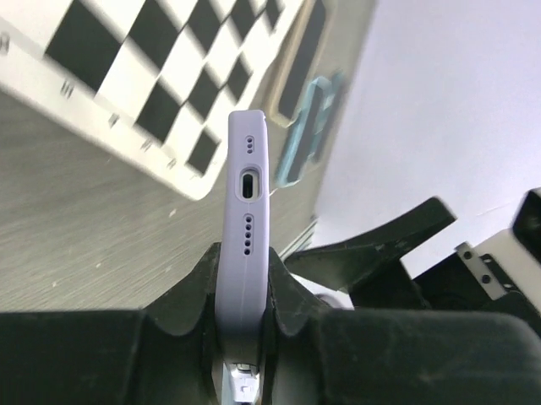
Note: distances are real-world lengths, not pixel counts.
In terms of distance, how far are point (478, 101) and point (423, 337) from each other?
0.760m

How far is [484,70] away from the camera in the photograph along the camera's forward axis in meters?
0.660

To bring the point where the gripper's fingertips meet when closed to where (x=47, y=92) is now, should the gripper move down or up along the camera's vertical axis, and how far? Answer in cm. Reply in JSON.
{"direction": "up", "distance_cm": 7.4}

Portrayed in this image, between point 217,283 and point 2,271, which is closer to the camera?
point 217,283

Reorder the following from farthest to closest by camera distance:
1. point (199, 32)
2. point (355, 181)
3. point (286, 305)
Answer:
point (355, 181) → point (199, 32) → point (286, 305)

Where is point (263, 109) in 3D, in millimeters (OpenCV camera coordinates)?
(-9, -103, 402)

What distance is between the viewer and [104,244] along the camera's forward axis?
251 mm

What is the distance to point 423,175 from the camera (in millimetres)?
747

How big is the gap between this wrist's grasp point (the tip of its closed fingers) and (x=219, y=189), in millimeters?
237

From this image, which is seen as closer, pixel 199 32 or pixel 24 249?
pixel 24 249

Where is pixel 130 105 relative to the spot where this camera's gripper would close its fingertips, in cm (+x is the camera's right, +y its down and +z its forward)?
(-7.6, -8.0, 7.7)

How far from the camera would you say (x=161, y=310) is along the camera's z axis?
3.04 inches

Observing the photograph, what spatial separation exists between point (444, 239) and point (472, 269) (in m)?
0.555

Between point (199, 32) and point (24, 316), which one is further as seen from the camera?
point (199, 32)

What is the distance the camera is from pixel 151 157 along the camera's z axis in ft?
0.857

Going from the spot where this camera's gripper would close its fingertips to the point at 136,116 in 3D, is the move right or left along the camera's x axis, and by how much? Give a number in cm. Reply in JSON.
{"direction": "left", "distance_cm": 7.5}

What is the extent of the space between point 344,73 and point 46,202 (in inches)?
22.28

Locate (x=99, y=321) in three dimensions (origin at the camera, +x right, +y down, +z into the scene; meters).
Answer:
(-0.016, 0.011, 0.033)

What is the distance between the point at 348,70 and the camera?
66.3cm

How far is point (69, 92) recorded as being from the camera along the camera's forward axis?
0.183 meters

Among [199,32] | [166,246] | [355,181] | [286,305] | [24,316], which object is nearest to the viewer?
[24,316]

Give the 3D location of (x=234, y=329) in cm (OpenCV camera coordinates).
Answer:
(-0.9, 3.1, 8.9)

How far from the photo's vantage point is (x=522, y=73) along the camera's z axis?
64.1 centimetres

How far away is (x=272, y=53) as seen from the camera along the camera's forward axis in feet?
1.222

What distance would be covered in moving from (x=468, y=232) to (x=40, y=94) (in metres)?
0.771

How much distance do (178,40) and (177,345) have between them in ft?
0.788

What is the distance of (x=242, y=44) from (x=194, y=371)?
0.999ft
